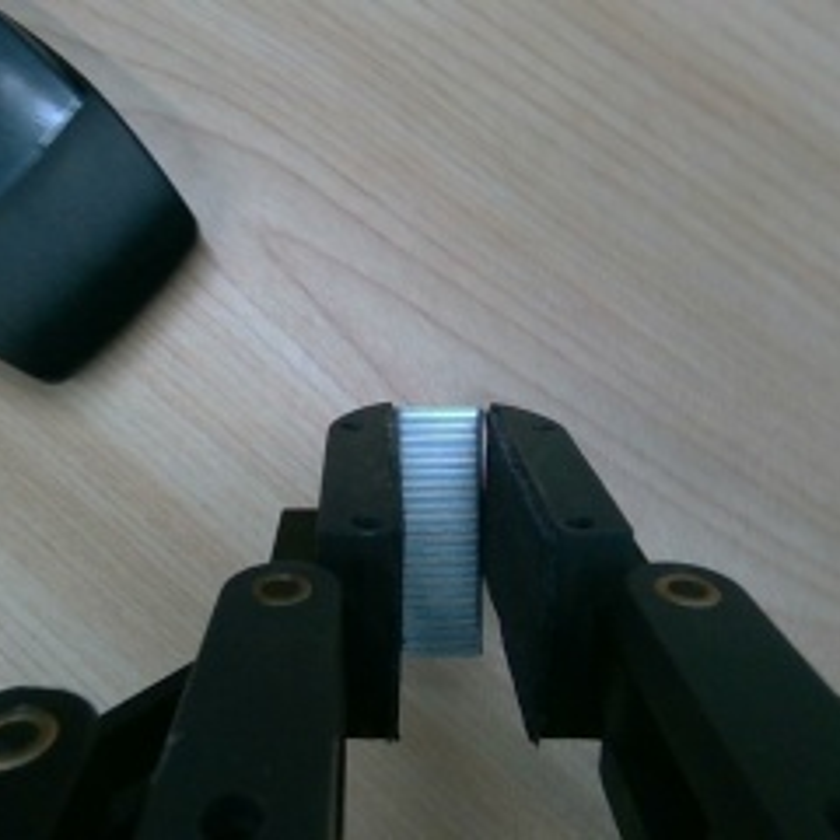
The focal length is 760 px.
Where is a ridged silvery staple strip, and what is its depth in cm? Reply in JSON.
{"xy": [435, 428], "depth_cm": 10.9}
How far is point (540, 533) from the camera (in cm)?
7.7
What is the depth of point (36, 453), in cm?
13.2
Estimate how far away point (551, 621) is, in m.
0.075
